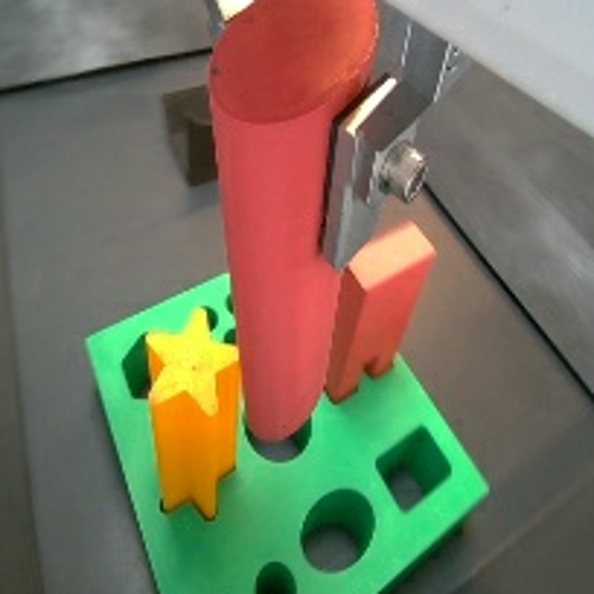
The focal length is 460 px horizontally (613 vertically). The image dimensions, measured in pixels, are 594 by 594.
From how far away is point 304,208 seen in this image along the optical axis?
0.131 meters

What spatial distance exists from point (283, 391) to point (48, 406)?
0.904 feet

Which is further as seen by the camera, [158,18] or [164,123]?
[158,18]

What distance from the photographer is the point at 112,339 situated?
362mm

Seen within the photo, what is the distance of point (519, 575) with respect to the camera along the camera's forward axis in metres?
0.317

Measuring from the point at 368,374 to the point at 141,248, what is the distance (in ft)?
0.864

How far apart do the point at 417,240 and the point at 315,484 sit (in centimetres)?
14.7

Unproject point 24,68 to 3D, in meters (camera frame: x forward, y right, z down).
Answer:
(0.592, -0.373, -0.235)

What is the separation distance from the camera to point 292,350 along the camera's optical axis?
7.05 inches

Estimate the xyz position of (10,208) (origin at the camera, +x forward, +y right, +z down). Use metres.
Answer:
(0.486, -0.321, -0.075)

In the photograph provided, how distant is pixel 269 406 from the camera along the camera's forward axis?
21.0 cm

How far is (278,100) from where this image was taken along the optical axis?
0.363 feet

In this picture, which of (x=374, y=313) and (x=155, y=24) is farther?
(x=155, y=24)

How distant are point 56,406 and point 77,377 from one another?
0.026m

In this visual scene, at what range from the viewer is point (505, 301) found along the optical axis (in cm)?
51.8

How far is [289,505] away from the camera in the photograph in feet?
1.037

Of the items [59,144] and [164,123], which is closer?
[59,144]

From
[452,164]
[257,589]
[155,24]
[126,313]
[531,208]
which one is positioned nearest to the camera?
[257,589]

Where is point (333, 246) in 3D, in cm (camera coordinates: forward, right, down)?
(13.2, 1.0, -1.1)

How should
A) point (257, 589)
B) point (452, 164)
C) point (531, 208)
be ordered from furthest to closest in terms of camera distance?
point (452, 164)
point (531, 208)
point (257, 589)

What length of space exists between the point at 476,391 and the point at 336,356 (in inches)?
7.22

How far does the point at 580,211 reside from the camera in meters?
0.501

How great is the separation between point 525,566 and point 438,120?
1.396 feet
